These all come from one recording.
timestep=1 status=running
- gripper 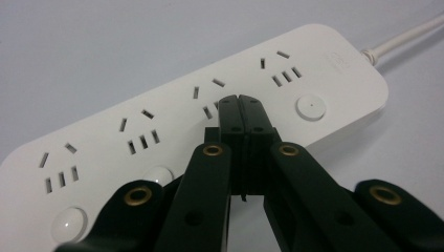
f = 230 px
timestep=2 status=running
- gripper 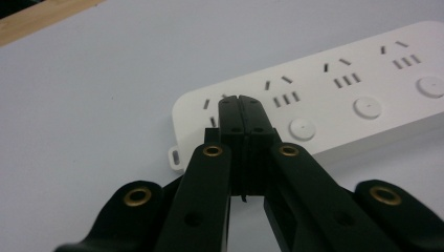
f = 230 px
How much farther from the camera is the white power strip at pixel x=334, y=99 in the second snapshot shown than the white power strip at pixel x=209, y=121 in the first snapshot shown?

0.9 inches.

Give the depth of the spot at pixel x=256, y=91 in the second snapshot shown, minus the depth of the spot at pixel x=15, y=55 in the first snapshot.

-1.6 inches.

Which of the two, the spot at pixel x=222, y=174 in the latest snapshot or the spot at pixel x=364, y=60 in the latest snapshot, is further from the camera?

The spot at pixel x=364, y=60 in the latest snapshot.

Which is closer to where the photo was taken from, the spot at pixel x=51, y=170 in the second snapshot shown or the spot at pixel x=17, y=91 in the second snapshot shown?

The spot at pixel x=51, y=170 in the second snapshot shown.

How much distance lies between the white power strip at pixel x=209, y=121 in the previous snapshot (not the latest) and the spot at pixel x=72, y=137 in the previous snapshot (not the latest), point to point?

2.9 inches.

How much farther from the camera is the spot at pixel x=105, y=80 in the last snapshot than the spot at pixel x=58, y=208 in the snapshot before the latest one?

4.3 inches.

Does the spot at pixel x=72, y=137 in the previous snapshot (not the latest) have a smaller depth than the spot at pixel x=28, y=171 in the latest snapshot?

Yes.

